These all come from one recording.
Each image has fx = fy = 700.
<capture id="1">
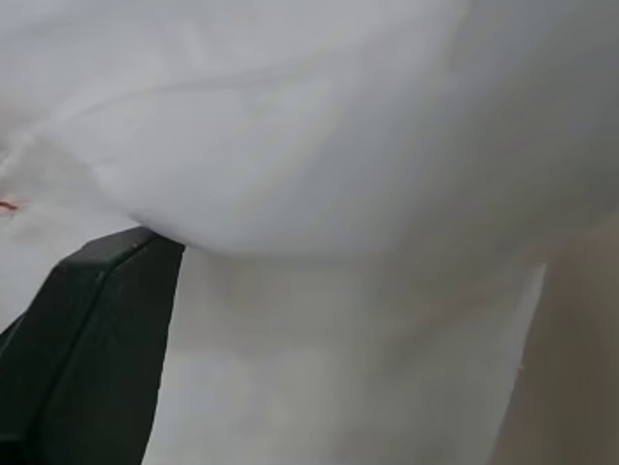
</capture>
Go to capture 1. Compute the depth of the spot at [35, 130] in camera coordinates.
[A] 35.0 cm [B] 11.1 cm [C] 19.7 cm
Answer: B
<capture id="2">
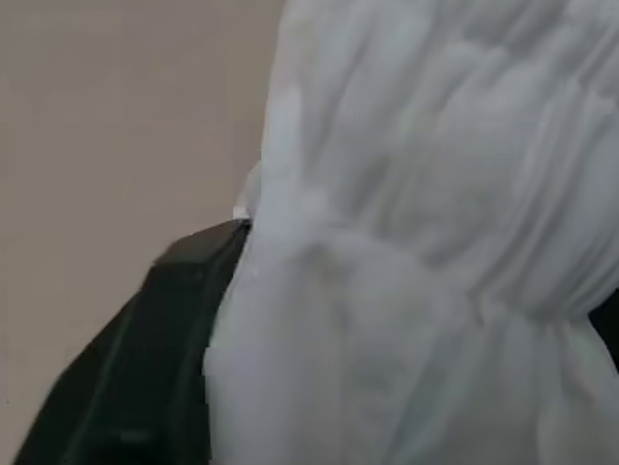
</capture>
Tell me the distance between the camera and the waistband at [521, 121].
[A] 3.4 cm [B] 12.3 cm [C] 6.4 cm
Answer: C
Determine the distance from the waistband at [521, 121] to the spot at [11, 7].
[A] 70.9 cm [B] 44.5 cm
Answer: B
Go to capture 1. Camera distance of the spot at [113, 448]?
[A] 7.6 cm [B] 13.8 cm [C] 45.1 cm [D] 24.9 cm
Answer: A
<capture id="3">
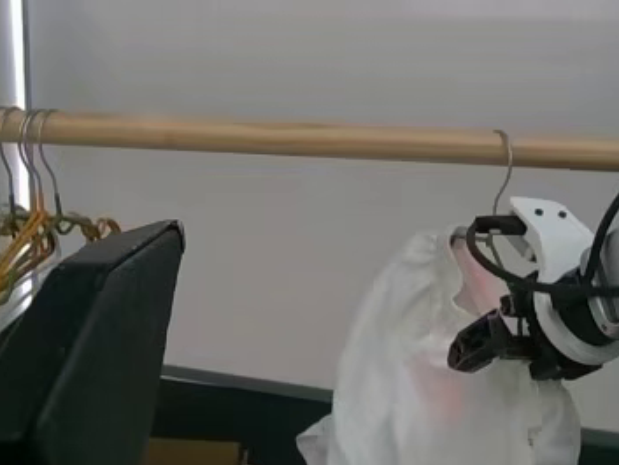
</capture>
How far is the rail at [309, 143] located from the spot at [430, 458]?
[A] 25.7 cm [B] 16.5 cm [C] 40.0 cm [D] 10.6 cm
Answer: A
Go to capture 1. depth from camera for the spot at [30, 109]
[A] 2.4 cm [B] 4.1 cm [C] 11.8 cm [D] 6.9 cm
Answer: C
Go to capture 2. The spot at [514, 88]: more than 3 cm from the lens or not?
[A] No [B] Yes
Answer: B
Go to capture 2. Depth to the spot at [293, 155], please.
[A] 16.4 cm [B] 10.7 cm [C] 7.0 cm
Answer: C
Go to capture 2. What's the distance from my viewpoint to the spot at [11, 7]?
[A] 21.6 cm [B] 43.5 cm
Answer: B
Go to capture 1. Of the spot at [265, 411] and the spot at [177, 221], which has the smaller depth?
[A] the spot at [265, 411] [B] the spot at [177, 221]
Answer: B
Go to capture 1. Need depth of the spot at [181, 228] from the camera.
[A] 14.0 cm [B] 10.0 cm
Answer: B
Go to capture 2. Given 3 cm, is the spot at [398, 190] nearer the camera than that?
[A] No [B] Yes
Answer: A
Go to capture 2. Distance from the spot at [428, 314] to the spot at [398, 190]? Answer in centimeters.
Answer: 1.2 cm
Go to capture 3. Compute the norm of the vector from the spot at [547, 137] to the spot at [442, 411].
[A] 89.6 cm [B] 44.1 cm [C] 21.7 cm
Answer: C
